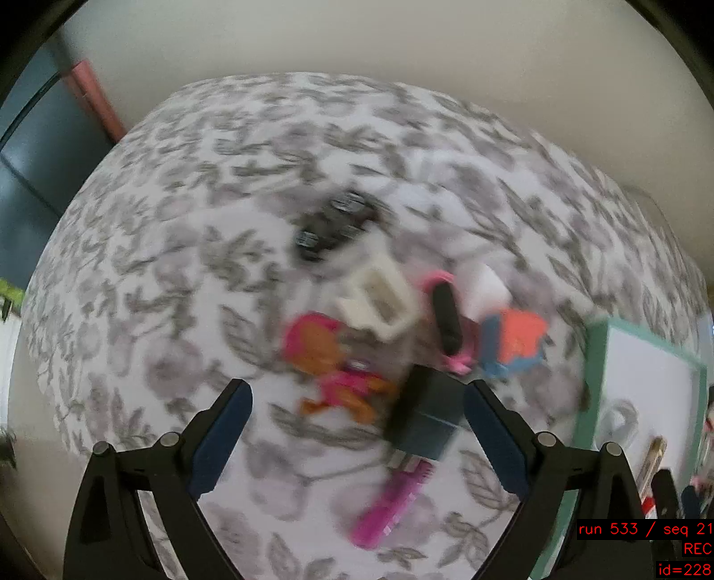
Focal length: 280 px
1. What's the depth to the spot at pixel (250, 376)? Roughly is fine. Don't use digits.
nineteen centimetres
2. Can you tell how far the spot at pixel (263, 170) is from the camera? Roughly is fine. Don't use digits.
twenty-six centimetres
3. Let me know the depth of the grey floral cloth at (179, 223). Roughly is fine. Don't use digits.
twenty-three centimetres
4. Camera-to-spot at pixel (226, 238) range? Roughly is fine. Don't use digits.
twenty-three centimetres
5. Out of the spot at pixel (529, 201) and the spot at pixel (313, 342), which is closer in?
the spot at pixel (313, 342)
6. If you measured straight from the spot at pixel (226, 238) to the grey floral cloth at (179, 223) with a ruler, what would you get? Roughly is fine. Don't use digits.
six centimetres
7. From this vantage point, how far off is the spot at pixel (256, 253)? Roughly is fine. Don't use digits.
twenty-two centimetres
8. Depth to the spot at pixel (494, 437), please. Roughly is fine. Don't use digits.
eight centimetres
